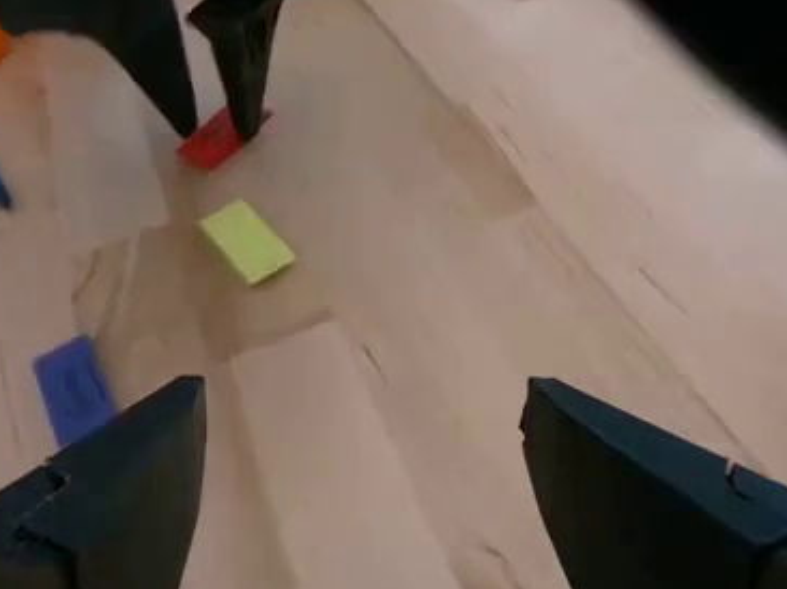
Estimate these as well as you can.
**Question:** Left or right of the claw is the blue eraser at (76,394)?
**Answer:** left

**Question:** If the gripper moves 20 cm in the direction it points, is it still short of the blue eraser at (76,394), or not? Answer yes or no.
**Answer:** no

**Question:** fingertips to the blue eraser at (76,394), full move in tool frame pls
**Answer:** left 9.0 cm, then down 6.4 cm, then forward 11.4 cm

